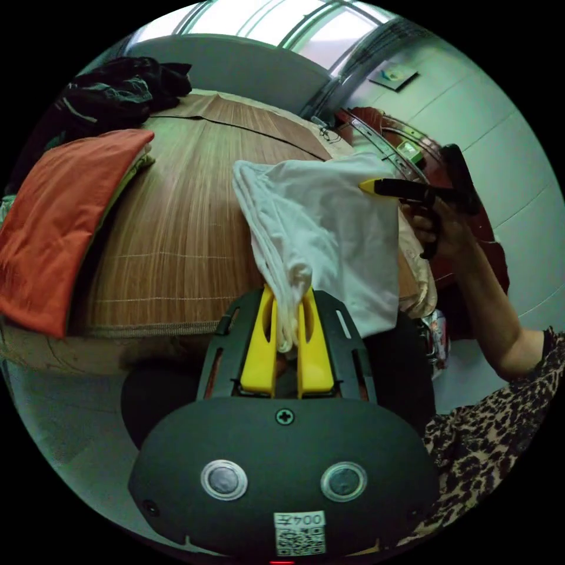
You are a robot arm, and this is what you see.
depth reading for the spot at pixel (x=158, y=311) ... 19.7 centimetres
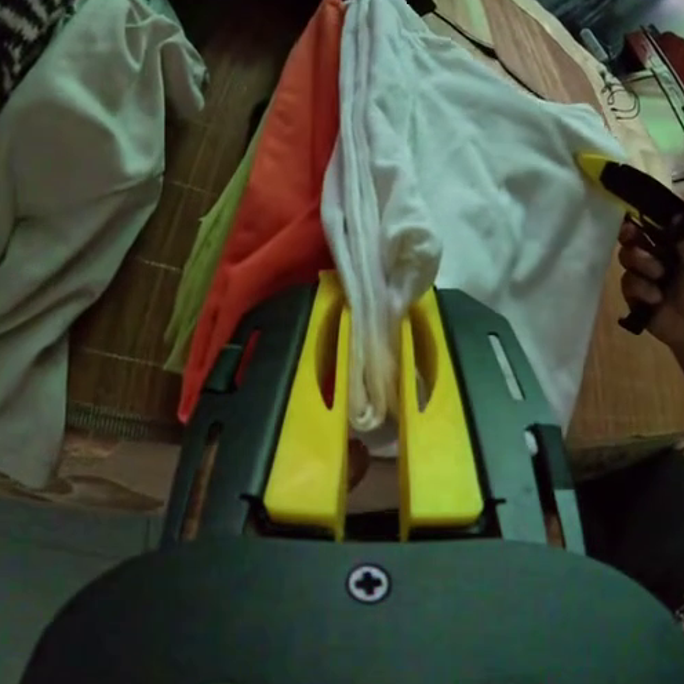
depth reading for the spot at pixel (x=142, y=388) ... 25.0 centimetres
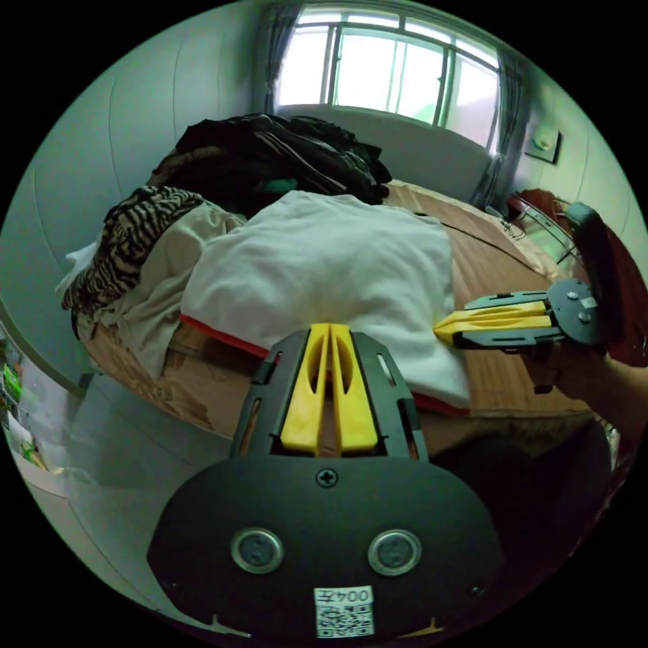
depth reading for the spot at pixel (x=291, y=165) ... 45.1 centimetres
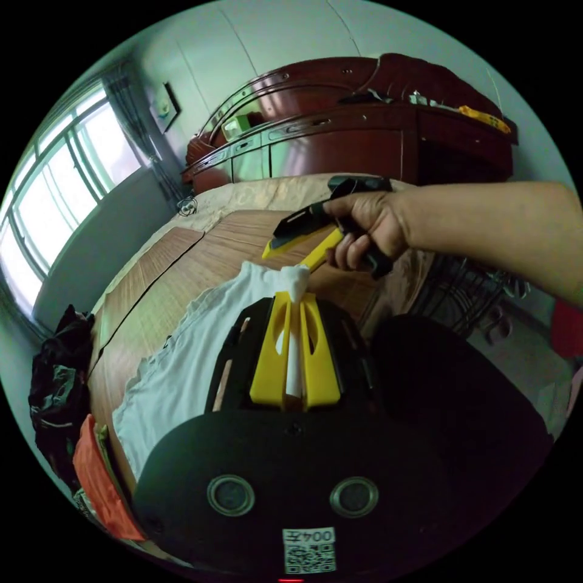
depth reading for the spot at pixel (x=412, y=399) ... 19.0 centimetres
